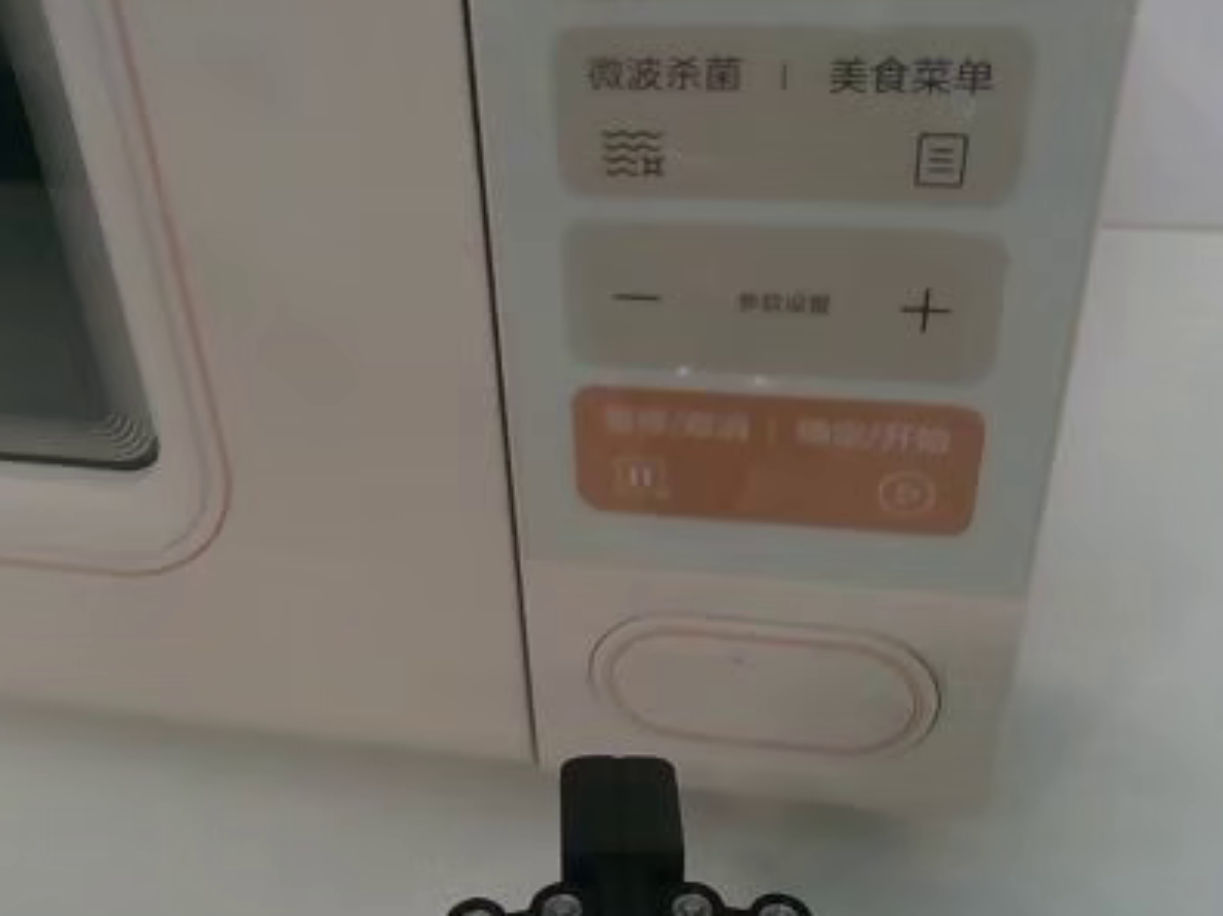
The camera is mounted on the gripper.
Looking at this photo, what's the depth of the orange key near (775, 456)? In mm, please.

about 181 mm

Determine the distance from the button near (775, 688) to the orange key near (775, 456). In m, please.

about 0.047 m

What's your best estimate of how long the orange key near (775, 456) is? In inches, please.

about 2.3 in

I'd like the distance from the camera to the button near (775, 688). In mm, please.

about 205 mm

